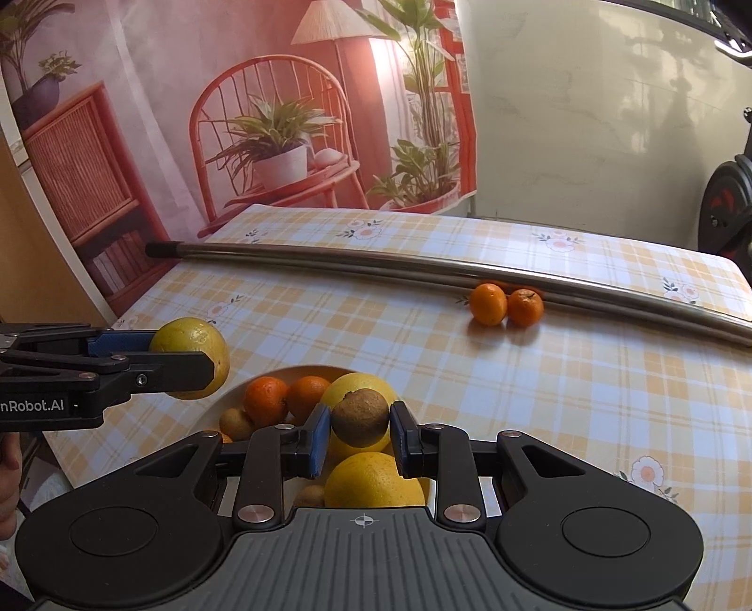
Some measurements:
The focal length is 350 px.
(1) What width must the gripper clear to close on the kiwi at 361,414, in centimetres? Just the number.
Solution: 2.1
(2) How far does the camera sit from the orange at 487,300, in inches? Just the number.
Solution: 11.9
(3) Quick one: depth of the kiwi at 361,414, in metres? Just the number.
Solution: 0.130
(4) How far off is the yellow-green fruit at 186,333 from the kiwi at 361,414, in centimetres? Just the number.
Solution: 10.9
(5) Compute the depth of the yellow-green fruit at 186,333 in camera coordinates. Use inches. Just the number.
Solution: 6.9
